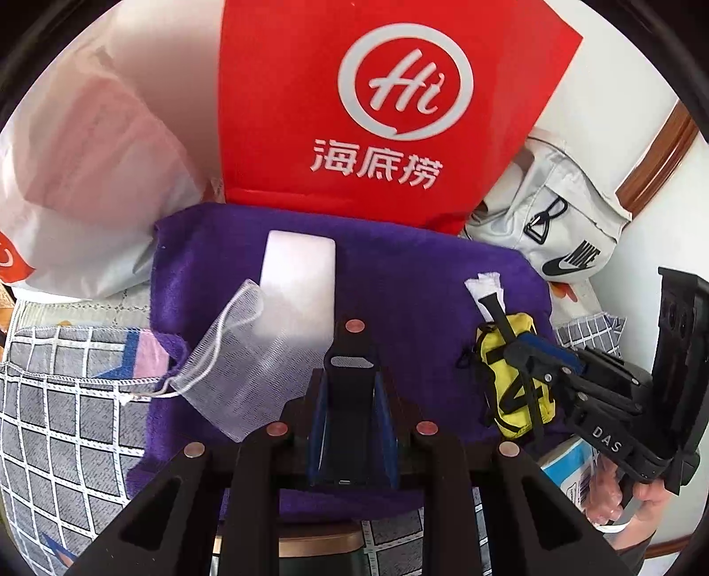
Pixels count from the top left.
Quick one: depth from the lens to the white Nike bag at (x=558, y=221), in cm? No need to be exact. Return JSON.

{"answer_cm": 23}

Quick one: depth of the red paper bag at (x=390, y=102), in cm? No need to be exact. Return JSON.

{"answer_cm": 13}

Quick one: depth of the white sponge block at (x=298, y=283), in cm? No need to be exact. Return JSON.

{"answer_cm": 17}

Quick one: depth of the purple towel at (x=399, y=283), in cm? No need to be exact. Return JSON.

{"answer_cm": 24}

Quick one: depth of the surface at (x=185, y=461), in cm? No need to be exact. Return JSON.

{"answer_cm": 6}

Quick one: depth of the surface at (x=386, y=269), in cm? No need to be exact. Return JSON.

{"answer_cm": 24}

